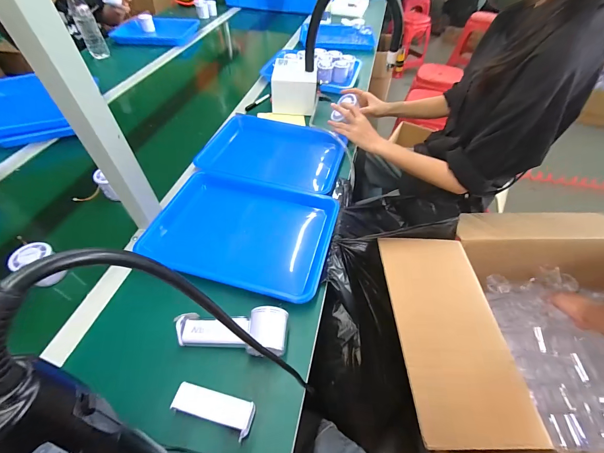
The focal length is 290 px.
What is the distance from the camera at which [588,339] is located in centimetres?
64.4

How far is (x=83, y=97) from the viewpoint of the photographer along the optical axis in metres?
0.375

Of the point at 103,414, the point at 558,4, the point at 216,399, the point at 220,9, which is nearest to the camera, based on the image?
the point at 103,414

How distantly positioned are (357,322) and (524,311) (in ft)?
1.388

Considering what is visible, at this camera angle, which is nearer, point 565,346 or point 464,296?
point 464,296

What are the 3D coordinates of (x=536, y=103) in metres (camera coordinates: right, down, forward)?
(0.447, -0.234, 0.547)

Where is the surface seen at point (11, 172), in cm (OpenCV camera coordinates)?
(-72.5, -13.5, 71.7)

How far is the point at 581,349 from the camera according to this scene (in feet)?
2.068

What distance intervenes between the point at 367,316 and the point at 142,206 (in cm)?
49.9

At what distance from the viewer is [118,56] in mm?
1307

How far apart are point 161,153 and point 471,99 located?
0.863 m

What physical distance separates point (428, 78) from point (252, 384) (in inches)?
84.98

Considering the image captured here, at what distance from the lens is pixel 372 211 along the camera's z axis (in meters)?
0.772

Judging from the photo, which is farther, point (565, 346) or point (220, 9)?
point (220, 9)

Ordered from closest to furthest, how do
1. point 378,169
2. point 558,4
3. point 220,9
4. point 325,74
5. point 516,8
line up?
point 558,4 → point 516,8 → point 325,74 → point 378,169 → point 220,9

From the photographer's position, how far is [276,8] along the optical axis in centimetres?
170.0

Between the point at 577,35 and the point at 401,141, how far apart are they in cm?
112.4

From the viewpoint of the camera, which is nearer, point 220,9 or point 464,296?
point 464,296

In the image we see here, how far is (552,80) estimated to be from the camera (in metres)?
0.519

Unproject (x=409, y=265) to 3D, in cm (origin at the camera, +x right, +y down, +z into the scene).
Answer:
(23.8, 8.6, 63.5)

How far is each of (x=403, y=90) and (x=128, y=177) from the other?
257.3 centimetres

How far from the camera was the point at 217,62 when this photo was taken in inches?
78.42

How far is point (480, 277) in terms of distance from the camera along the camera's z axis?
0.717 meters
